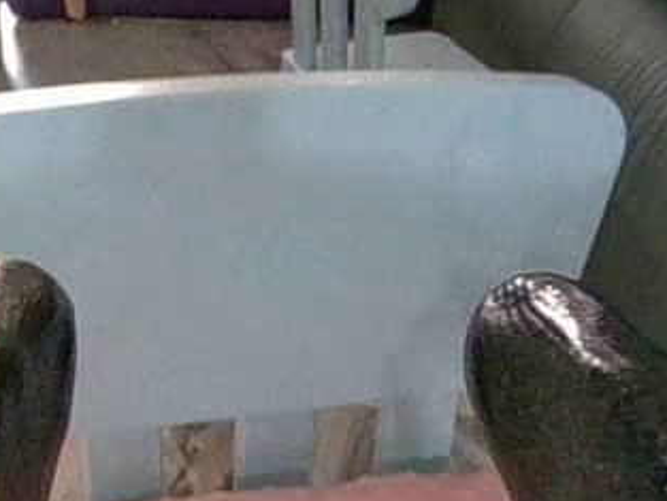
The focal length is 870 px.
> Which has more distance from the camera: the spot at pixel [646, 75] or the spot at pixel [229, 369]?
The spot at pixel [646, 75]
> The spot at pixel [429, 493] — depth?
About 488mm
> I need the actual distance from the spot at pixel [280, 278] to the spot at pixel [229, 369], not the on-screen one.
About 62mm
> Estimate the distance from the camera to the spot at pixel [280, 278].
About 457mm
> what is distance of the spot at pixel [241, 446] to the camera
About 525mm
